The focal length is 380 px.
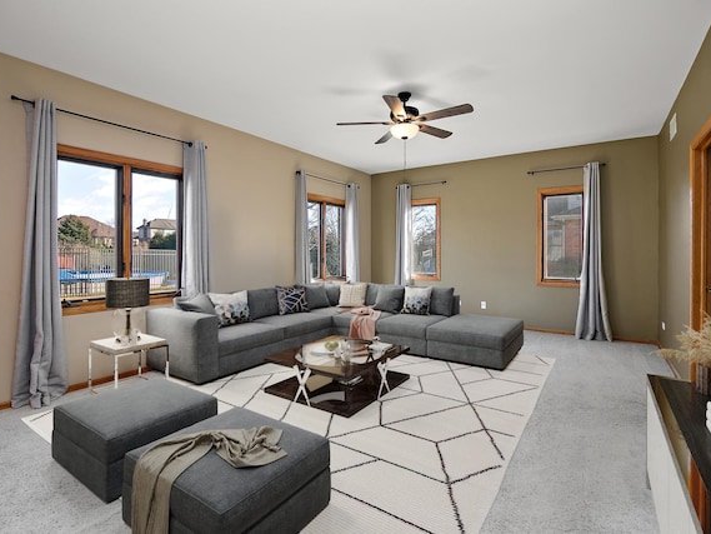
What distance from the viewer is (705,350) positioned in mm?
1703

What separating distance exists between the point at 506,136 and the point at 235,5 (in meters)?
4.07

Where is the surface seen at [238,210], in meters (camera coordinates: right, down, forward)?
(-1.60, -0.77, 5.26)

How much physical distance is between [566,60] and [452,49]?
3.39 feet

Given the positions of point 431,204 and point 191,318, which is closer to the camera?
point 191,318

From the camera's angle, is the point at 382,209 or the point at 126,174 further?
the point at 382,209

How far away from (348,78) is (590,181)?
4.08 m

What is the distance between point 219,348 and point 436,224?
15.6 feet

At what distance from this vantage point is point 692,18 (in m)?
2.66

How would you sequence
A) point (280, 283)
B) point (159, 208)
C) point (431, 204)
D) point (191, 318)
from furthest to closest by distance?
point (431, 204), point (280, 283), point (159, 208), point (191, 318)

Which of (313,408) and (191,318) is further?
(191,318)

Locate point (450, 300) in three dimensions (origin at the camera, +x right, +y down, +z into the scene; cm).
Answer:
(130, 46, 521)

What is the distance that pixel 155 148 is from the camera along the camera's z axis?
434 cm

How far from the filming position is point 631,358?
462cm

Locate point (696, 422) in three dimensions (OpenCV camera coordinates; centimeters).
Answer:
(136, 62, 151)

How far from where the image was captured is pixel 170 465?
162cm

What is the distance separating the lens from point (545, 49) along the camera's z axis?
309 centimetres

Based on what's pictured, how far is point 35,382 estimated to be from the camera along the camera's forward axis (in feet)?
10.8

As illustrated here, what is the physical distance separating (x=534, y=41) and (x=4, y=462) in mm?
4680

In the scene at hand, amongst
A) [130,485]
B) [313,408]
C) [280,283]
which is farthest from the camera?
[280,283]

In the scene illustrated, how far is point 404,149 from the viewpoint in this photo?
6.09m

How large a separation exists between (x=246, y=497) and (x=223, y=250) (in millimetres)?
3987

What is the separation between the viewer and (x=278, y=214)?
5.85 meters
